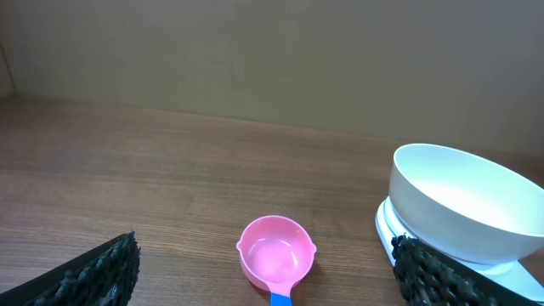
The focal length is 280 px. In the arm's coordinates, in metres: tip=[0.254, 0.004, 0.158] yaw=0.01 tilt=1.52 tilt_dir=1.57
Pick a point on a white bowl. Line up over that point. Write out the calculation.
White bowl: at (469, 205)
Where the gripper would land: below the picture
Offset right in the picture ≈ 0.280 m
Offset up in the picture ≈ 0.217 m
Picture right, in the arm's axes = (cos(yaw), sin(yaw)) = (cos(0.01), sin(0.01)) = (1.000, 0.010)
Picture up, in the arm's axes = (-sin(yaw), cos(yaw)) = (-0.010, 1.000)
Move = offset right × picture right + offset up × picture up = 0.280 × (1.000, 0.010) + 0.217 × (-0.010, 1.000) = (0.278, 0.220) m
Target = tip + move = (0.254, 0.004) + (0.278, 0.220) = (0.532, 0.224) m
Distance to move = √(0.278² + 0.220²) = 0.355 m
Lined up already (within 0.02 m)? 0.355 ≥ 0.02, so no
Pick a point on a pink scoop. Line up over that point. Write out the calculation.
Pink scoop: at (276, 247)
Where the gripper would land: below the picture
Offset right in the picture ≈ 0.025 m
Offset up in the picture ≈ 0.147 m
Picture right, in the arm's axes = (cos(yaw), sin(yaw)) = (cos(0.01), sin(0.01)) = (1.000, 0.010)
Picture up, in the arm's axes = (-sin(yaw), cos(yaw)) = (-0.010, 1.000)
Move = offset right × picture right + offset up × picture up = 0.025 × (1.000, 0.010) + 0.147 × (-0.010, 1.000) = (0.024, 0.147) m
Target = tip + move = (0.254, 0.004) + (0.024, 0.147) = (0.278, 0.151) m
Distance to move = √(0.024² + 0.147²) = 0.149 m
Lined up already (within 0.02 m)? 0.149 ≥ 0.02, so no
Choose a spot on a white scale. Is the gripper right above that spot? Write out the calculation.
White scale: at (508, 274)
Where the gripper would land: below the picture
Offset right in the picture ≈ 0.275 m
Offset up in the picture ≈ 0.126 m
Picture right, in the arm's axes = (cos(yaw), sin(yaw)) = (cos(0.01), sin(0.01)) = (1.000, 0.010)
Picture up, in the arm's axes = (-sin(yaw), cos(yaw)) = (-0.010, 1.000)
Move = offset right × picture right + offset up × picture up = 0.275 × (1.000, 0.010) + 0.126 × (-0.010, 1.000) = (0.274, 0.129) m
Target = tip + move = (0.254, 0.004) + (0.274, 0.129) = (0.528, 0.133) m
Distance to move = √(0.274² + 0.129²) = 0.303 m
Lined up (within 0.02 m)? 0.303 ≥ 0.02, so no
